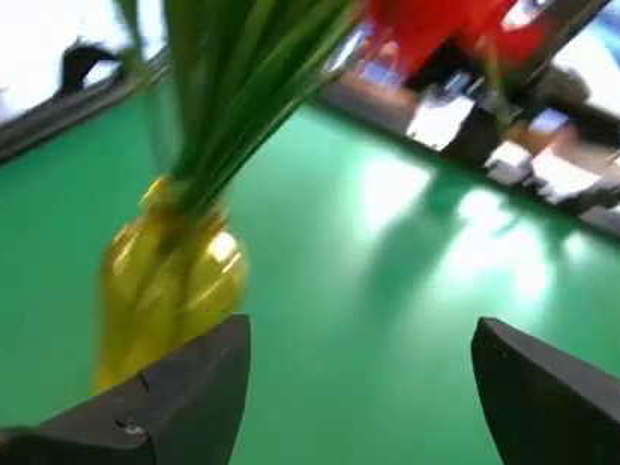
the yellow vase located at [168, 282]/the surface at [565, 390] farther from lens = the yellow vase located at [168, 282]
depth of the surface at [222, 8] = 128 millimeters
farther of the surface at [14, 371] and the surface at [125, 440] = the surface at [14, 371]
